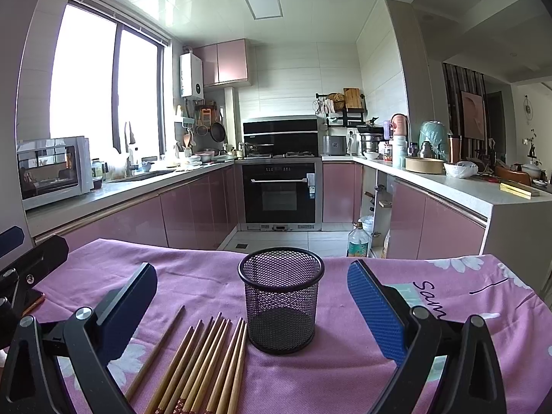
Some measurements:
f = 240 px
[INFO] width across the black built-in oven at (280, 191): 0.74 meters
